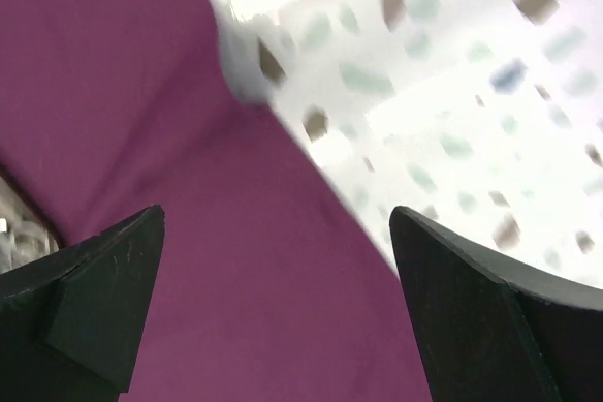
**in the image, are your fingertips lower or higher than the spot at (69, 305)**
higher

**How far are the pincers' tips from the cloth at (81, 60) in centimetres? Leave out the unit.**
16.9

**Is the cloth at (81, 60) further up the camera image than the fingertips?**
yes

